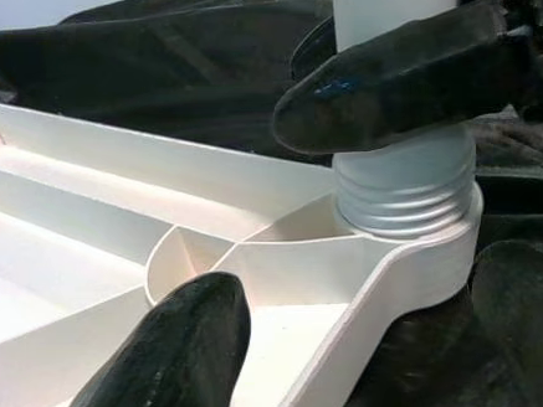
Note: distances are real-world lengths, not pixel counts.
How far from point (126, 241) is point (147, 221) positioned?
0.025 metres

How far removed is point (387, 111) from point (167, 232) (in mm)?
100

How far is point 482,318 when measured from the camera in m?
0.096

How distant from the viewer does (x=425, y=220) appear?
6.45 inches

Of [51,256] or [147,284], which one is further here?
[51,256]

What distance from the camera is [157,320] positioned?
0.078 meters

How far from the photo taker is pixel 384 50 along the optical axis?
12.9 centimetres

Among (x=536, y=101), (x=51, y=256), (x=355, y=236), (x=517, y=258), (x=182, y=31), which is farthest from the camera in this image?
(x=182, y=31)

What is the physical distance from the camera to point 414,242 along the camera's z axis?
0.165 m

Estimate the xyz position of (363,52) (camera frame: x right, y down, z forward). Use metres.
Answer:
(0.024, -0.039, 0.132)

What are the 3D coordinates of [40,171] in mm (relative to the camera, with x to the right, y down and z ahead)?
(-142, -19, 328)

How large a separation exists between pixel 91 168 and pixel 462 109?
0.804ft

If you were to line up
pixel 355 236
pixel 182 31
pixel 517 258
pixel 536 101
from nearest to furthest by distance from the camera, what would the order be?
1. pixel 517 258
2. pixel 536 101
3. pixel 355 236
4. pixel 182 31

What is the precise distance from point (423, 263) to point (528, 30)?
0.262 ft

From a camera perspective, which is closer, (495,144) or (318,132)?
(318,132)

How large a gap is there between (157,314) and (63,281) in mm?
164

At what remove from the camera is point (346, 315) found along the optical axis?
145 mm

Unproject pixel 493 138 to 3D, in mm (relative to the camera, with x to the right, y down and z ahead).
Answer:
(122, -36, 269)

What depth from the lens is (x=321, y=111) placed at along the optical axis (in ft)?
0.455

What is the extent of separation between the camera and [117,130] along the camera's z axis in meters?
0.281

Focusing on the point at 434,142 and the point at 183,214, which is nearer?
the point at 434,142

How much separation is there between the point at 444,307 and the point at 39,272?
17.7 centimetres

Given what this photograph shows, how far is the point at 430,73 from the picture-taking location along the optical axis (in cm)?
12.3
